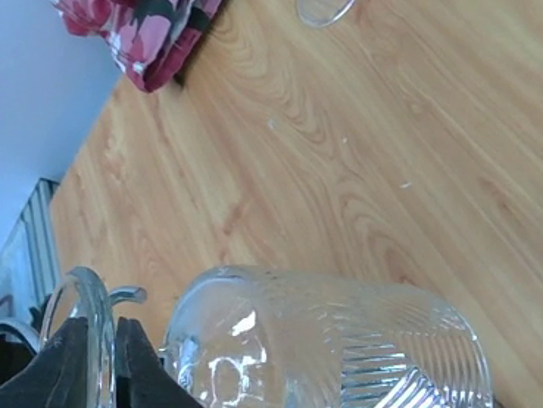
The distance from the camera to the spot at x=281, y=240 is 47.3 cm.
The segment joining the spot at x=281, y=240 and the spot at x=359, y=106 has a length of 10.7 cm.
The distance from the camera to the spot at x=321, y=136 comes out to 47.1 cm.
